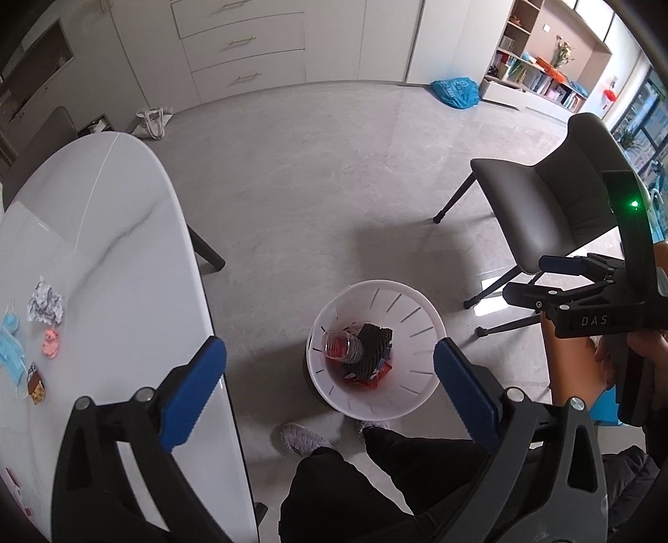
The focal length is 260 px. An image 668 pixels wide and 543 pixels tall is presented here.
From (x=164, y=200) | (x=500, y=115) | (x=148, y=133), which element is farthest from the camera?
(x=500, y=115)

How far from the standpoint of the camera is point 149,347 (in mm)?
191

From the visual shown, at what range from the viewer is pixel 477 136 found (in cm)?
141.9

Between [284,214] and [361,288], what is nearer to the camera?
[361,288]

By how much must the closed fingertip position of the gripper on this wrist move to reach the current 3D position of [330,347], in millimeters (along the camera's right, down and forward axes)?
(1, 136, 436)

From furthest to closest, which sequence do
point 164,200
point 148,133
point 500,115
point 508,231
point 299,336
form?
point 500,115, point 148,133, point 299,336, point 508,231, point 164,200

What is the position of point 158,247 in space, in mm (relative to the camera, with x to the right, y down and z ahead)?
(-183, -27, 228)

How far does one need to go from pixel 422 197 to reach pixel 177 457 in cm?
129.0

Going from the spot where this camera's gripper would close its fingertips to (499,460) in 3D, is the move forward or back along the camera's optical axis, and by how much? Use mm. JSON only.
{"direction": "back", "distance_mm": 89}

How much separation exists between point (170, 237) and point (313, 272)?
0.785 m

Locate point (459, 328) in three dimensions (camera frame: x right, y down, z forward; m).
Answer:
(0.532, 0.232, 0.942)

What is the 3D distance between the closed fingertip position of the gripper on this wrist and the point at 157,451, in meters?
0.099

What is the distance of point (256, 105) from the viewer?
1.427 meters

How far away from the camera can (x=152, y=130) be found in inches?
50.42

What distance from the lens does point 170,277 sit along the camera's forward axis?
217 millimetres

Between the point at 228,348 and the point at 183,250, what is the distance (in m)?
0.768

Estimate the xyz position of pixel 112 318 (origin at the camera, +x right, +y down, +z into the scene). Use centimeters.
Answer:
(-23.1, 4.9, 19.7)

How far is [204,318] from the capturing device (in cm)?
20.6

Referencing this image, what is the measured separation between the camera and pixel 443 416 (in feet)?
2.670

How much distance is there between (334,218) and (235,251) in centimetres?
45.3

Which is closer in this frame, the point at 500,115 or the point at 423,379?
the point at 423,379

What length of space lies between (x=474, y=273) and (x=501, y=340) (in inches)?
13.10

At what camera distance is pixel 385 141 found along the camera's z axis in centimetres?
131.0

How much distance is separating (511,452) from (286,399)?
0.911m

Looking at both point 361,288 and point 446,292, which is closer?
point 361,288

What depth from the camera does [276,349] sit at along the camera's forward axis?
2.942 feet

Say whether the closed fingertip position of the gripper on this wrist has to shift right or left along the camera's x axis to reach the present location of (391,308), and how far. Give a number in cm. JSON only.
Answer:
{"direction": "right", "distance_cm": 13.0}
